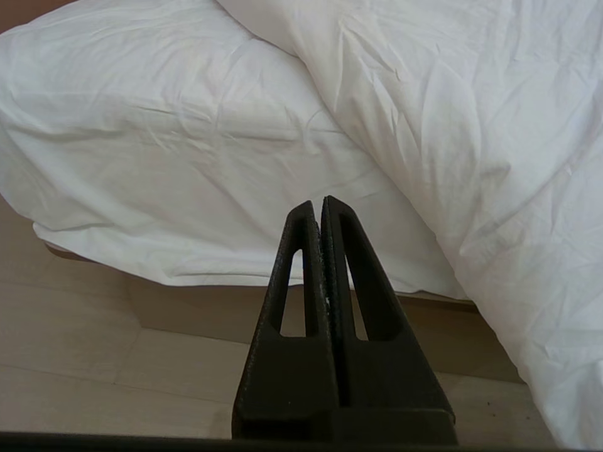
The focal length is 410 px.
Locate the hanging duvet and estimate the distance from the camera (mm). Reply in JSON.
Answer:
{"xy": [509, 157], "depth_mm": 355}

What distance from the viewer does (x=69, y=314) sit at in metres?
0.869

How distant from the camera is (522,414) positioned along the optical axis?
0.767 meters

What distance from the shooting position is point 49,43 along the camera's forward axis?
53.8 cm

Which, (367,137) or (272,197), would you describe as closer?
(367,137)

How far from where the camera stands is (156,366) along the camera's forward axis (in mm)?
789

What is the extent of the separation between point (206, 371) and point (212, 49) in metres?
0.577

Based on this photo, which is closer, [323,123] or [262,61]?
[323,123]

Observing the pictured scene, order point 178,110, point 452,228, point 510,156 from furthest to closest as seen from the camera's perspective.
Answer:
1. point 178,110
2. point 452,228
3. point 510,156

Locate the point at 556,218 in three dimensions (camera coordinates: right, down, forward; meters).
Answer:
(0.201, -0.006, 0.333)

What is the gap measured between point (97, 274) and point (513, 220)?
0.903m

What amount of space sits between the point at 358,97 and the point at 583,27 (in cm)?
21.0

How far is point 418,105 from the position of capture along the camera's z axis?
390 mm

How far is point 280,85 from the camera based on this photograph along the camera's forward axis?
47.5cm

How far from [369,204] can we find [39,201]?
18.40 inches

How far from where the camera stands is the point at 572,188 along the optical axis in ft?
1.097

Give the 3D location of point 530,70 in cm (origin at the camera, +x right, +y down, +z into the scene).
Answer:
(20.7, -14.1, 38.2)

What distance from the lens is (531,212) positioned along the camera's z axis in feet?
1.125
